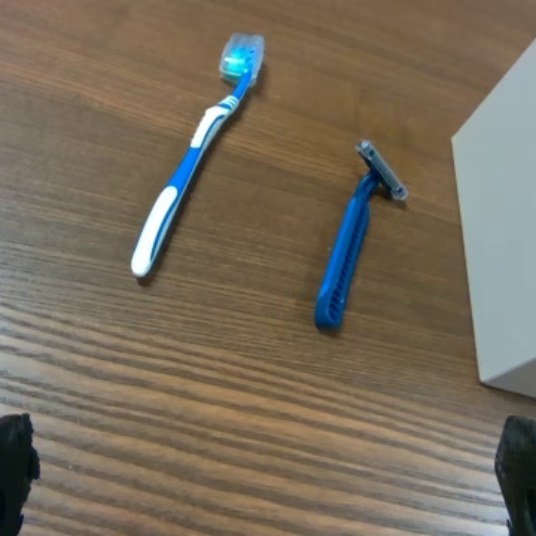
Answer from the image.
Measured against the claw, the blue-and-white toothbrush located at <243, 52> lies left.
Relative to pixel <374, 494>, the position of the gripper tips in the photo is higher.
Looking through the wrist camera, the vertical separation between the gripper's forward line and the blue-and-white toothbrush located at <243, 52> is 61 millimetres up.
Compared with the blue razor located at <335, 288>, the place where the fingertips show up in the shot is lower.
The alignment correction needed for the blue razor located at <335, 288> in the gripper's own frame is 33 millimetres to the right and 38 millimetres down.
